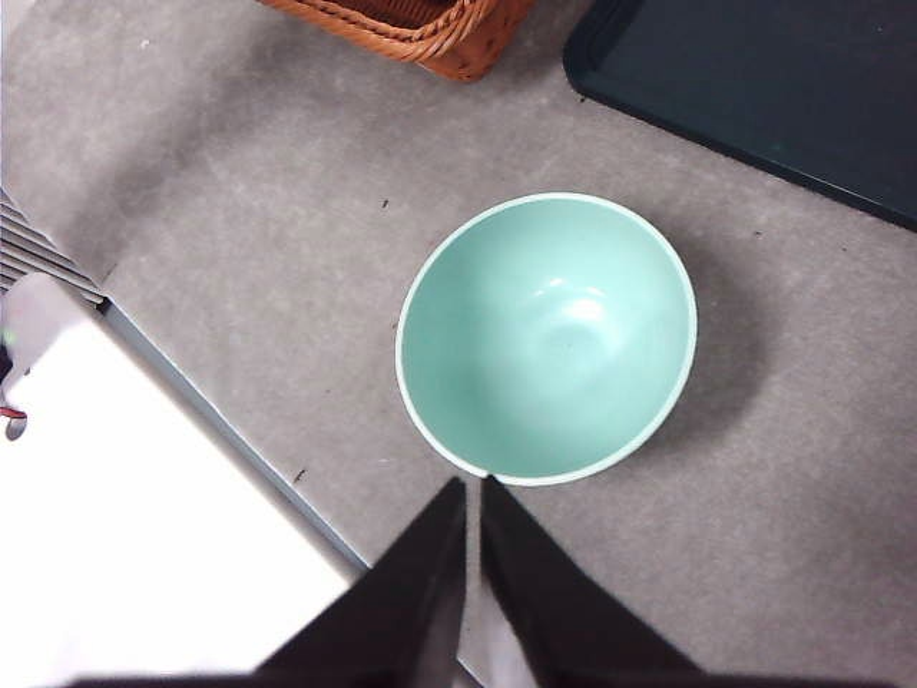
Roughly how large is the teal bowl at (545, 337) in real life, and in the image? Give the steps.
Physical size ≈ 11.7 cm
Edges: (461, 466), (630, 212)
Size in pixels = √((630 - 461)² + (466 - 212)²) = 305 px
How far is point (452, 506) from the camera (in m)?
0.107
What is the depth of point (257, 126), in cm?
43.3
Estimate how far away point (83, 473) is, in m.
0.391
